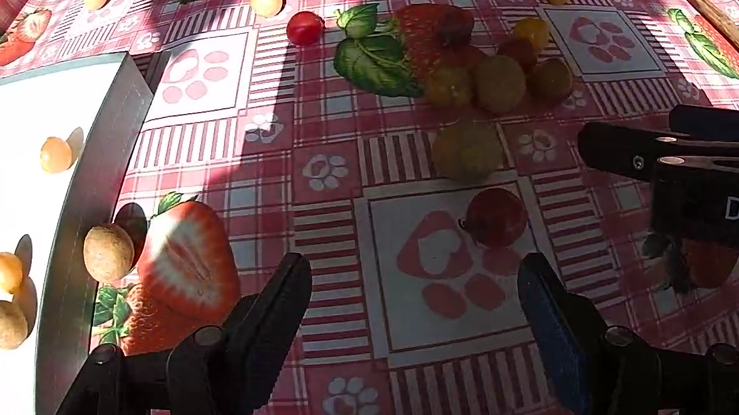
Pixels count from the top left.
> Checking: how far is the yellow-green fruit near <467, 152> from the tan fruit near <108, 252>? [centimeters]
Just about 15.2cm.
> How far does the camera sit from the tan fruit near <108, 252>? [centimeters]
Roughly 11.6cm from the viewpoint.
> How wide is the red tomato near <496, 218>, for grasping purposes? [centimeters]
My estimate is 2.3cm.
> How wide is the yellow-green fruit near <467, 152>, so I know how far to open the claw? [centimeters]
About 2.9cm, judging by the image.
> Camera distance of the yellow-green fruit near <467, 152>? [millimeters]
The depth is 149mm.
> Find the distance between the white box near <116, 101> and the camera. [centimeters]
It's 14.6cm away.
